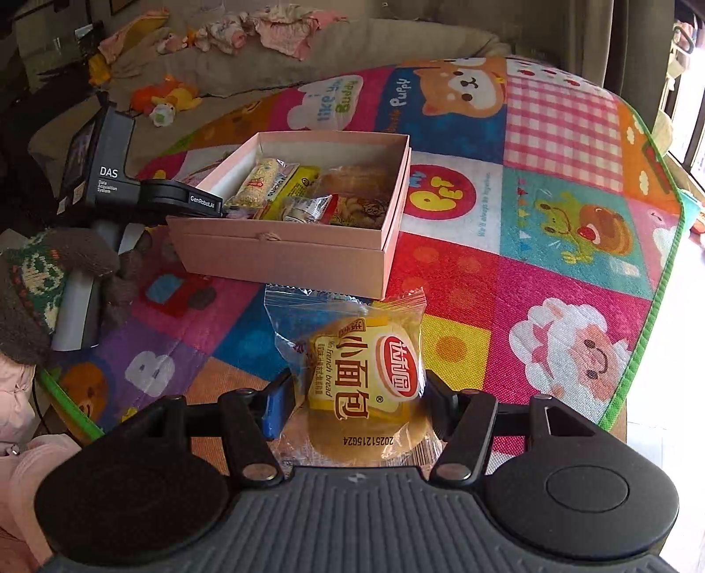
I'd like the distance from the camera to the spot at [144, 314]. Answer in meters. Digits only.
0.263
Checking: how far is the spot at [254, 440] from my camera right now? Answer in meters. Digits only.
0.067
Quick one: depth of the spot at [84, 407]? Answer in meters. Digits only.
0.196
What's the range from the camera to the spot at [115, 210]? Answer in meters. Digits only.
0.188
What's the distance from my viewpoint to the spot at [155, 371]? Answer in meters. Digits only.
0.223
Distance between the spot at [254, 440] and the spot at [144, 314] please
Answer in meters. Digits only.
0.265
distance from camera to the spot at [625, 284]? Answer in meters. Digits only.
0.267
